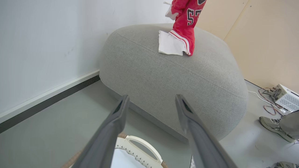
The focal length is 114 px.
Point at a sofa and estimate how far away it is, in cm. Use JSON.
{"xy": [163, 77], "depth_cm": 36.3}
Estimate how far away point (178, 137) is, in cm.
46.7
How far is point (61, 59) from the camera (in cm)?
41.3
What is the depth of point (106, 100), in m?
0.570
